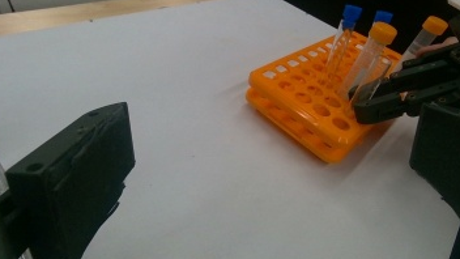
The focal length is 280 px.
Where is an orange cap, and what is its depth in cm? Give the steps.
Pixel: (383, 32)
Endpoints: (372, 26), (393, 39)
Size in pixels = sqrt((393 - 372)^2 + (39 - 26)^2) = 25 px
Real size: about 2.1 cm
Distance from the camera = focal length * real size / size in pixels = 280 * 2.1 / 25 = 23.5 cm
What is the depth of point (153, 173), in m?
0.24
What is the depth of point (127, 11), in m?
0.50
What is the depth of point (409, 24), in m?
1.00
